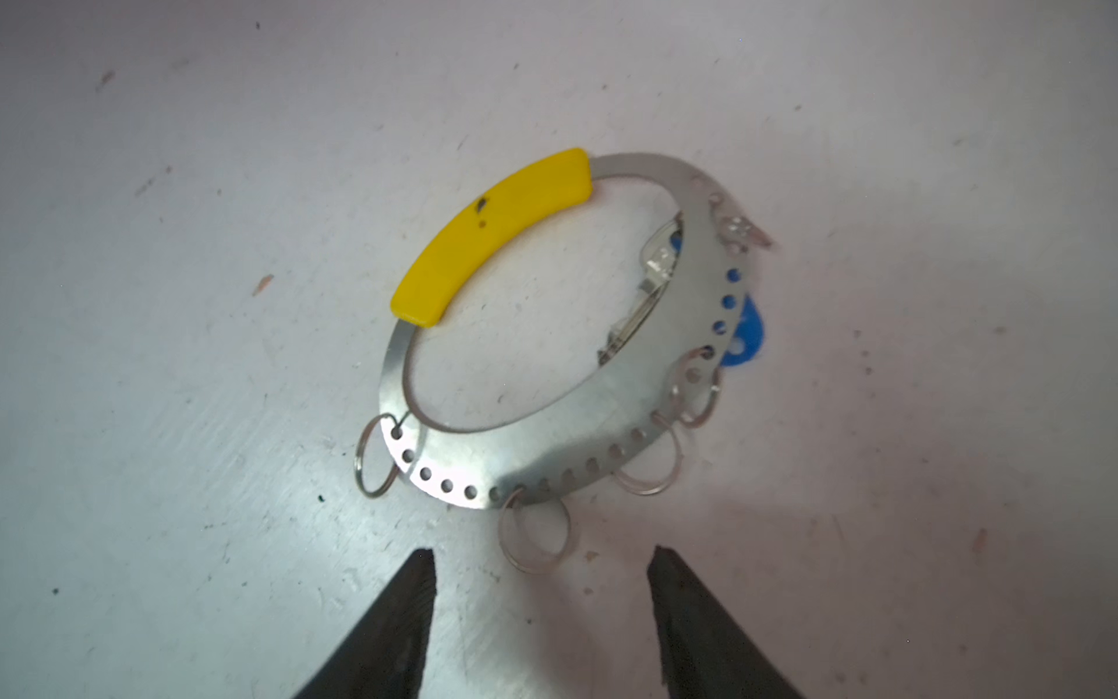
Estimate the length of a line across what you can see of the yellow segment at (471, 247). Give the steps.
Actual size ≈ 8.3 cm
Edges: (393, 312), (586, 154)
Apparent size = √((586 − 393)² + (312 − 154)²) = 249 px
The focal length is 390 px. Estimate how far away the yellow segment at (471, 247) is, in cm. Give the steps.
Depth = focal length × actual size / apparent size = 390 × 8.3 / 249 = 13.0 cm
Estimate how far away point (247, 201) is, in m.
0.153
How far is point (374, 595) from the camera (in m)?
0.124
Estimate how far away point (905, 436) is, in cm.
12.0
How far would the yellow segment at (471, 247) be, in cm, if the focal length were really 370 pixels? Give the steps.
Depth = focal length × actual size / apparent size = 370 × 8.3 / 249 = 12.3 cm
